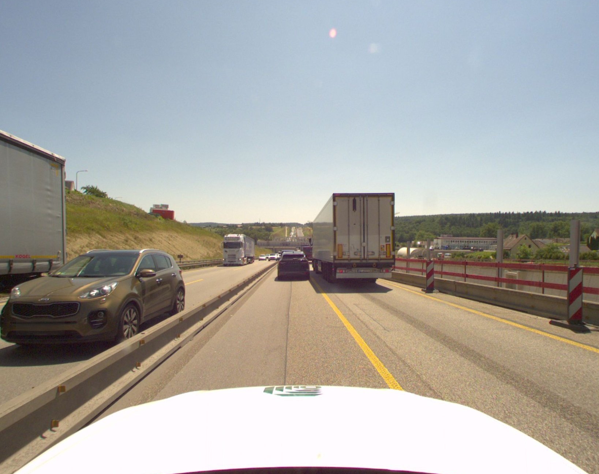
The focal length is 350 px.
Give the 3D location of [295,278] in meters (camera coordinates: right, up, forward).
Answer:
(-0.26, -2.43, 21.04)

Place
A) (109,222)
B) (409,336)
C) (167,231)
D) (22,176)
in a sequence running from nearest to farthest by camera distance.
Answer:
(409,336) < (22,176) < (109,222) < (167,231)

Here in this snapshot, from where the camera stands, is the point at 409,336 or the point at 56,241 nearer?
the point at 409,336

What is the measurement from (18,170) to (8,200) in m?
0.75

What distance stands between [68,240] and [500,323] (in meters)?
10.6

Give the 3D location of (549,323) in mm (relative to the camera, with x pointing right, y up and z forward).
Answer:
(5105, -1759, 7349)

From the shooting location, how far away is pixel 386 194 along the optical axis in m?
14.9

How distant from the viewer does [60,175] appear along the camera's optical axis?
8.96 m

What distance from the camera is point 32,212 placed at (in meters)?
7.96

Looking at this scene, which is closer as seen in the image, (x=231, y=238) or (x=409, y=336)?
(x=409, y=336)

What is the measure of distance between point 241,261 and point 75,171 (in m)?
35.3

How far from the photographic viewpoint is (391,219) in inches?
658

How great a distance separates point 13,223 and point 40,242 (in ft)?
3.14

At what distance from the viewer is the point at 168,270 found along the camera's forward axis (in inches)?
290

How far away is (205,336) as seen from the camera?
6386mm

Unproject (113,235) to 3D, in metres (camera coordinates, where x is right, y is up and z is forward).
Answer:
(-18.86, 0.10, 35.50)

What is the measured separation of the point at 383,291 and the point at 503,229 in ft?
32.4

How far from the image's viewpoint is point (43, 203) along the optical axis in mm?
8334

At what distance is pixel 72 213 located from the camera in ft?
31.1

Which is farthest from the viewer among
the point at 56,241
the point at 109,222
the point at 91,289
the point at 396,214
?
the point at 109,222

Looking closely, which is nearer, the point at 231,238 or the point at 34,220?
the point at 34,220

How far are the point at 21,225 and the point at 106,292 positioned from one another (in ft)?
11.9

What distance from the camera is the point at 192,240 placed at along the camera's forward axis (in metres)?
67.6
